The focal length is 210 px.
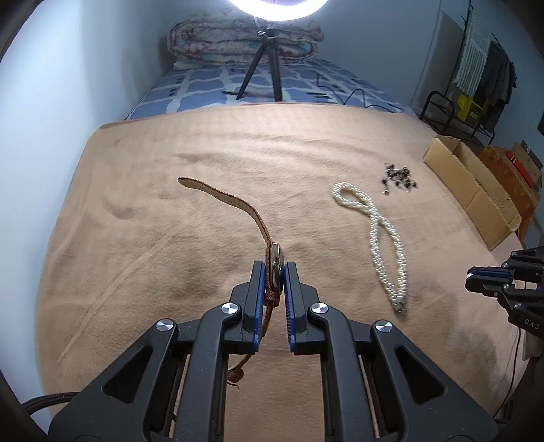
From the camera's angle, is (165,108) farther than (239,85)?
No

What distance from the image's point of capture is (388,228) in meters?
0.23

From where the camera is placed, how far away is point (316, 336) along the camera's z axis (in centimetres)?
6.8

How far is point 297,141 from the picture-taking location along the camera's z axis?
0.33 m

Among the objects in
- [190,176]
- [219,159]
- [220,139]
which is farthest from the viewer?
[220,139]

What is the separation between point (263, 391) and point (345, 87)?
89.0 cm

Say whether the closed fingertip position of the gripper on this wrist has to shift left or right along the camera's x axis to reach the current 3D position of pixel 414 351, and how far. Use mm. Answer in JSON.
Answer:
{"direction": "right", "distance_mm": 49}

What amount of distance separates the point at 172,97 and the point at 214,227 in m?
0.52

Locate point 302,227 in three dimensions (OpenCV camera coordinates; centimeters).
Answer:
(3.2, 1.4, 22.4)

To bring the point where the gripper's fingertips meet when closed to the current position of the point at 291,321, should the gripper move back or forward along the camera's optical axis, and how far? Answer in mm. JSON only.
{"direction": "back", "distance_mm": 57}

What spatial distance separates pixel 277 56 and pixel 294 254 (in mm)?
429

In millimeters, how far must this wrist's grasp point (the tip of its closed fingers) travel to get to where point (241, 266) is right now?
68

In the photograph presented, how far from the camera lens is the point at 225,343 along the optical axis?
6.5 centimetres

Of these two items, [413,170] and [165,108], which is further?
[165,108]

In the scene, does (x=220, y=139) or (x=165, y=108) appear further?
(x=165, y=108)

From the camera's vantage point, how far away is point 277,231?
0.22 meters

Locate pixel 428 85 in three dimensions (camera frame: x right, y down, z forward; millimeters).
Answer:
(1672, -1383, 1451)

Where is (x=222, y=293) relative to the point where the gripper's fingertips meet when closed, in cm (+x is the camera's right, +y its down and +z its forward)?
(-4.4, 3.5, 4.1)

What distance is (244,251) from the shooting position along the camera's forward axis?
201 mm

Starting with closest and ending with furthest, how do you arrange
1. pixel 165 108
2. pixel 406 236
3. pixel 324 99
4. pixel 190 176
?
pixel 406 236 → pixel 190 176 → pixel 165 108 → pixel 324 99

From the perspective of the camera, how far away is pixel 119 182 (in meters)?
0.24

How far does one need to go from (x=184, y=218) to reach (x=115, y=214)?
0.10 metres

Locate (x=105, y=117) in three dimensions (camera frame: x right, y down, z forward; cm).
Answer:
(-39.5, -22.8, 33.5)

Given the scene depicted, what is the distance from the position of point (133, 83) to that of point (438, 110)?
2785mm

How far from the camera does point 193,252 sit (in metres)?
0.19

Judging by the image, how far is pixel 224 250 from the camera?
0.20 metres

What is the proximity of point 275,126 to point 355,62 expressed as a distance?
1576mm
